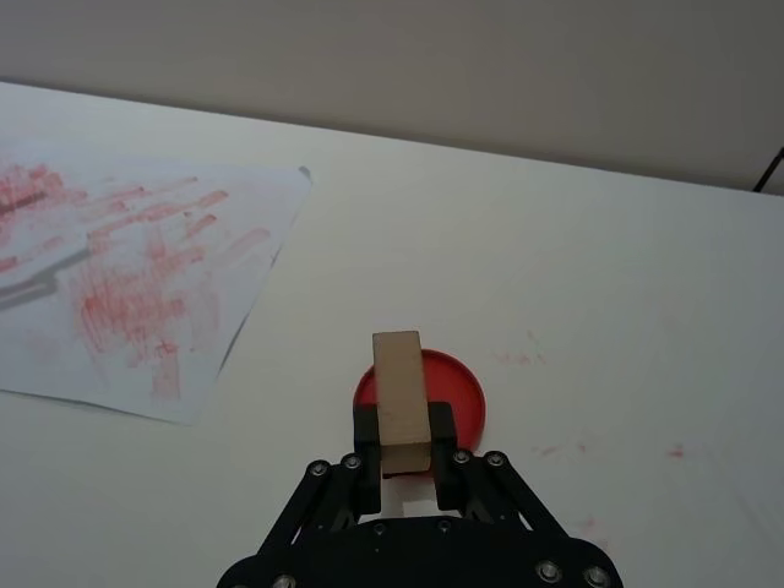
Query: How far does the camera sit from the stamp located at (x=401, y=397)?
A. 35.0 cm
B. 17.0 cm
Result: B. 17.0 cm
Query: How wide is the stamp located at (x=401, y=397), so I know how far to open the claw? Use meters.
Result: 0.018 m.
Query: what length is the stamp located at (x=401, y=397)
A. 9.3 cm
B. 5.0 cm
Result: B. 5.0 cm
